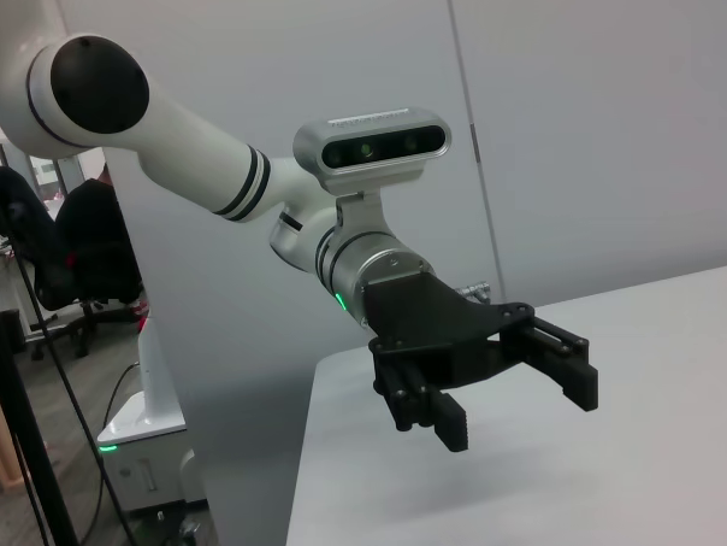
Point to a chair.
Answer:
[78,256]

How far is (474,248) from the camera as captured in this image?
87.3 cm

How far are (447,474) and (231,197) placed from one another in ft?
0.815

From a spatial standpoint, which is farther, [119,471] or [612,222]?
[119,471]

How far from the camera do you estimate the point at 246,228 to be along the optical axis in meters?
0.845

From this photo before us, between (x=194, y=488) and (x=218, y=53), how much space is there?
1.396 metres

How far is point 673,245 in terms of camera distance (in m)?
0.861

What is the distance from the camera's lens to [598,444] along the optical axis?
516 mm

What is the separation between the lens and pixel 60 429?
8.831 feet

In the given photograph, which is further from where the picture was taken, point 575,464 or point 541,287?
point 541,287

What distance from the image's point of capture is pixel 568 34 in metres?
0.796

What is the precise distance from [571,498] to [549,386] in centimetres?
17.5

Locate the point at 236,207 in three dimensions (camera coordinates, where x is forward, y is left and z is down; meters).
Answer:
(0.525, 0.091, -0.047)

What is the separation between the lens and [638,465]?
18.83 inches

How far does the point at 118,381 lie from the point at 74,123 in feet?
9.109

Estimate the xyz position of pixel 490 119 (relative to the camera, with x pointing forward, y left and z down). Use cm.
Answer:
(82.5, -14.4, -17.3)

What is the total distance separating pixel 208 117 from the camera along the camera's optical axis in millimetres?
827

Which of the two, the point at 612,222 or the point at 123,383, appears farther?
the point at 123,383
